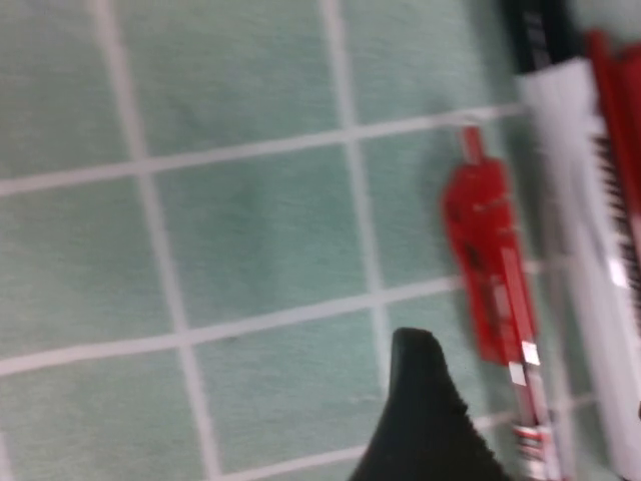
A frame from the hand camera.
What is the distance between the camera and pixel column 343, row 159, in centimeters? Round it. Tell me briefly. Looks like 15 cm.
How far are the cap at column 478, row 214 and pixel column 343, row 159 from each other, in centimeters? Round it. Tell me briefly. Estimated: 4 cm.
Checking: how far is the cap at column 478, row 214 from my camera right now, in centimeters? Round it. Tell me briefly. 16 cm or so.
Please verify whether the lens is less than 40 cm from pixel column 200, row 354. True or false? True
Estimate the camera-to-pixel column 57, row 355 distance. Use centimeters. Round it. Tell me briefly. 15 cm or so.
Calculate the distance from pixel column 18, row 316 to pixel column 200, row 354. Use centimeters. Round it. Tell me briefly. About 4 cm.
